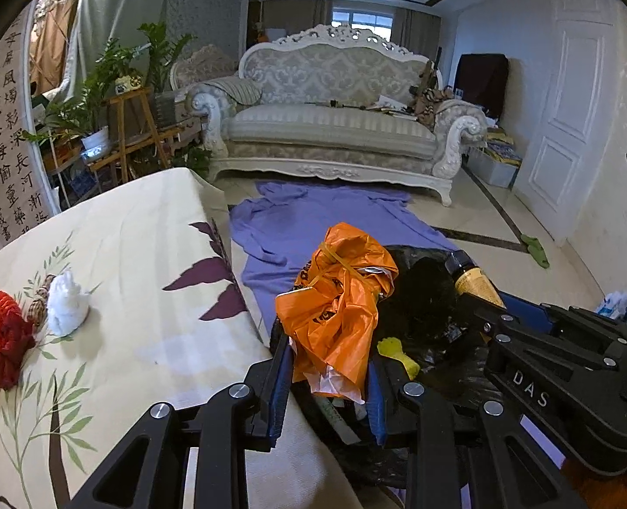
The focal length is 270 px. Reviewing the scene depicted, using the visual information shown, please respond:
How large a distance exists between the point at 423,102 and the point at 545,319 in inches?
75.62

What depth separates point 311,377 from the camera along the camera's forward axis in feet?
0.340

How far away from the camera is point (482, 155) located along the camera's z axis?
2115 mm

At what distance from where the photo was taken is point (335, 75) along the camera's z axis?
5.737 feet

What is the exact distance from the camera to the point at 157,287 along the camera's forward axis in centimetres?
17.4

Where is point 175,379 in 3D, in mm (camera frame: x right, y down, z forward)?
(-78, 68, 123)

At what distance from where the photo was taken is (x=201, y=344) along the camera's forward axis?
0.464ft

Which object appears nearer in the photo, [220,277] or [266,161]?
[220,277]

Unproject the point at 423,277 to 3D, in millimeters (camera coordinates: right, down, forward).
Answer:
(143, 29, 327)

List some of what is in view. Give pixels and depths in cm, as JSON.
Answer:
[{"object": "table", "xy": [138, 251], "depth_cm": 20.5}]

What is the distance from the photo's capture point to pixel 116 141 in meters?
0.975

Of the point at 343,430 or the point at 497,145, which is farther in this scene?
the point at 497,145

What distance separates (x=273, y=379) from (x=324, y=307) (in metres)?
0.038

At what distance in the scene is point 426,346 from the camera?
0.351m

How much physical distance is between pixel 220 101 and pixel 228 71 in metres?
2.490

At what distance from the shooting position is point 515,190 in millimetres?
2048

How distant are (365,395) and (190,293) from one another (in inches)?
5.33

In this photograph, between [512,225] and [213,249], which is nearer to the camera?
[213,249]
